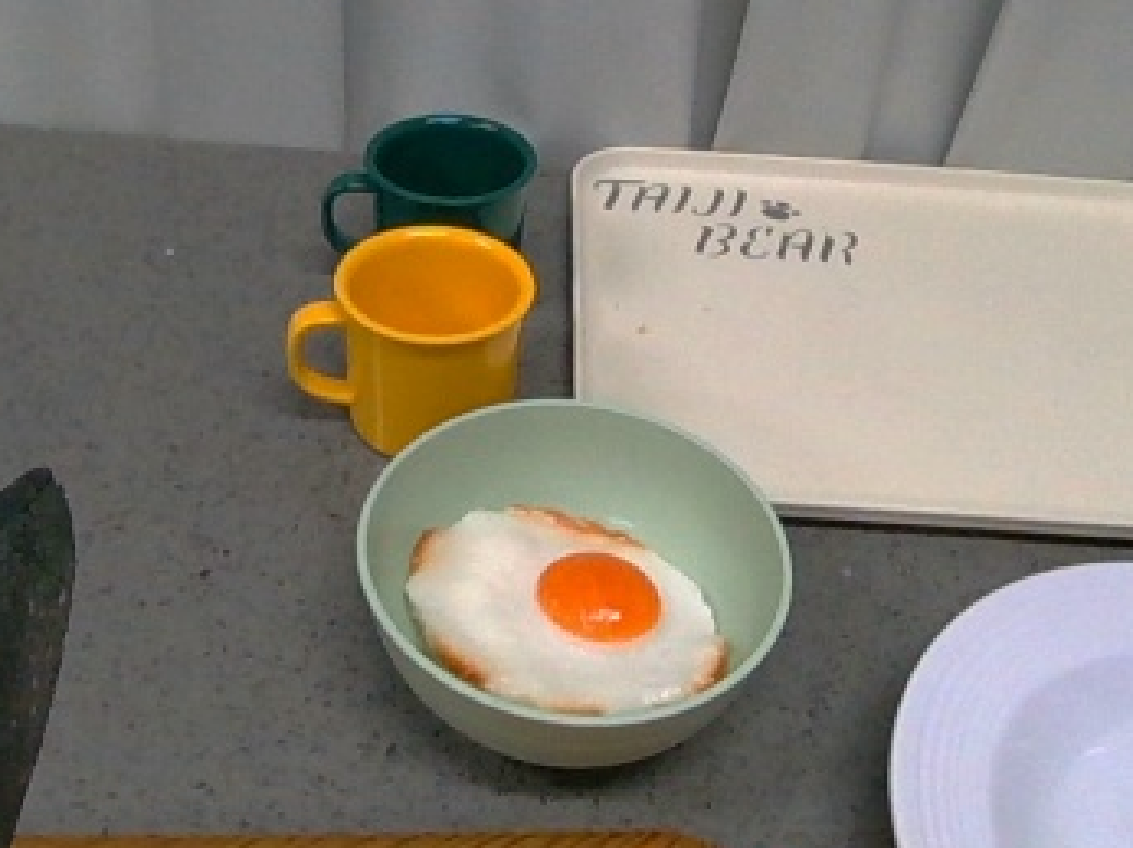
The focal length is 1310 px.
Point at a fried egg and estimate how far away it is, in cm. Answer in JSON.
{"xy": [548, 607], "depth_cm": 42.5}
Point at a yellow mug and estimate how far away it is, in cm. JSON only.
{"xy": [433, 296], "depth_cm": 53.9}
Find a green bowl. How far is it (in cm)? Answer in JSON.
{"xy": [571, 456], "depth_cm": 46.6}
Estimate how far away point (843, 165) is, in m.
0.719
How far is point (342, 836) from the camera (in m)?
0.368
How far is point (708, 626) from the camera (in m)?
0.430
